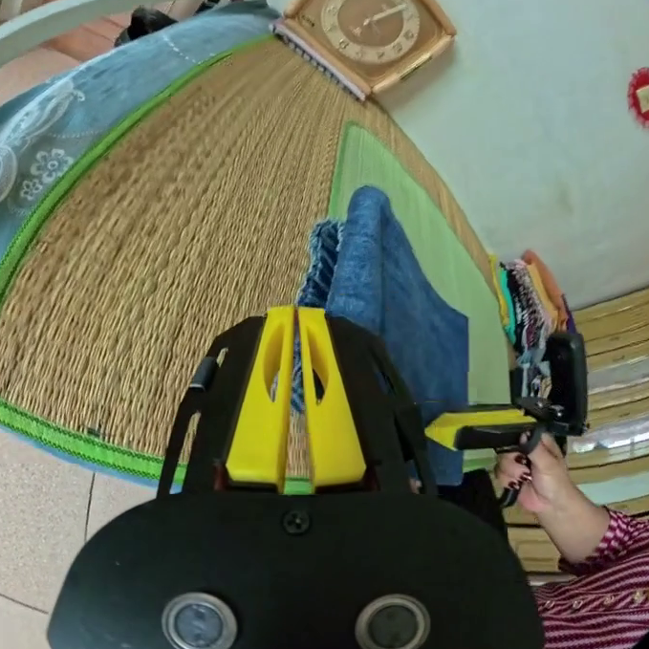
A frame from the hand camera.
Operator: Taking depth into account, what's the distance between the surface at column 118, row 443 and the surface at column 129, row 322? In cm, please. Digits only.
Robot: 9.3
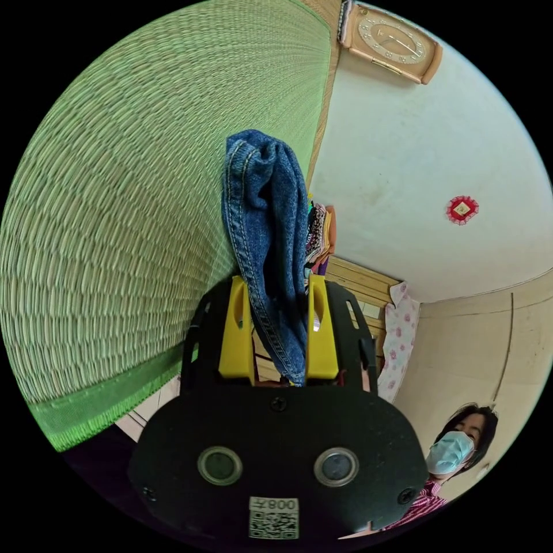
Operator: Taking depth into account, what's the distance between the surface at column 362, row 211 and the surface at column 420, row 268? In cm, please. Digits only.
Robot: 107.8
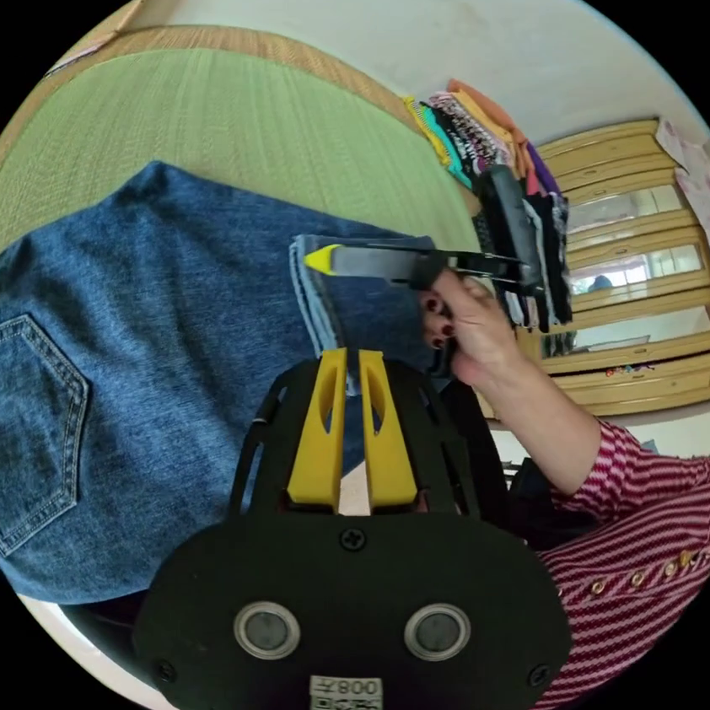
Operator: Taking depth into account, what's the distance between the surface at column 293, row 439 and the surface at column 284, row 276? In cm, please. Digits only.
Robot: 19.4
